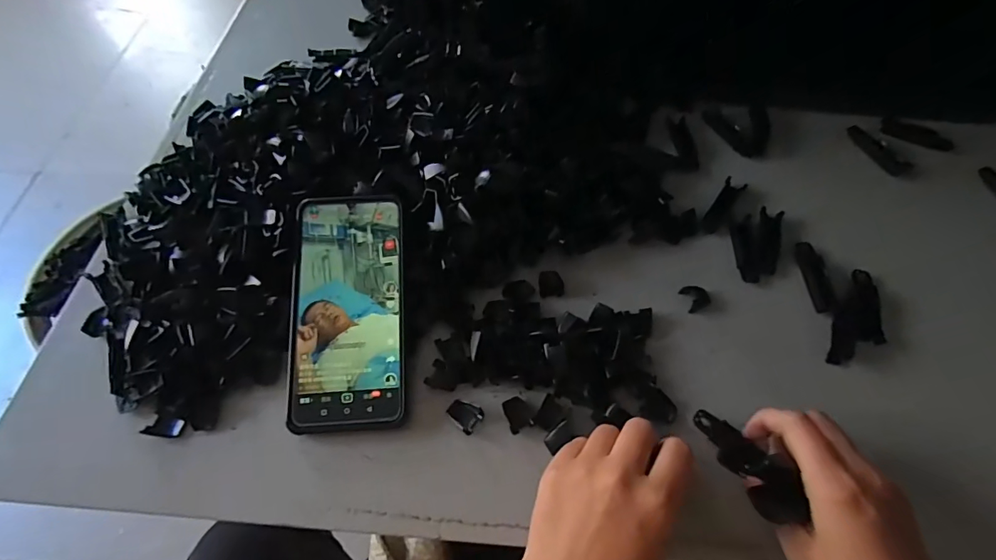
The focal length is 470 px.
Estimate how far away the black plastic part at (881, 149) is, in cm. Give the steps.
Endpoints: (847, 128), (906, 173)
Real span: about 7.0 cm
Span in pixels = sqrt((906 - 847)^2 + (173 - 128)^2) = 74 px
Depth = focal length * real span / span in pixels = 470 * 7.0 / 74 = 44.5 cm
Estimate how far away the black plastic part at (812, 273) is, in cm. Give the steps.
Endpoints: (802, 241), (829, 312)
Real span: about 6.1 cm
Span in pixels = sqrt((829 - 802)^2 + (312 - 241)^2) = 76 px
Depth = focal length * real span / span in pixels = 470 * 6.1 / 76 = 37.7 cm
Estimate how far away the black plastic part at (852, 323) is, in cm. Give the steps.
Endpoints: (857, 269), (842, 364)
Real span: about 7.4 cm
Span in pixels = sqrt((857 - 842)^2 + (364 - 269)^2) = 96 px
Depth = focal length * real span / span in pixels = 470 * 7.4 / 96 = 36.2 cm
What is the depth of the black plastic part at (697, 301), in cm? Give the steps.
Endpoints: (686, 285), (700, 310)
Real span: about 2.2 cm
Span in pixels = sqrt((700 - 686)^2 + (310 - 285)^2) = 29 px
Depth = focal length * real span / span in pixels = 470 * 2.2 / 29 = 35.7 cm
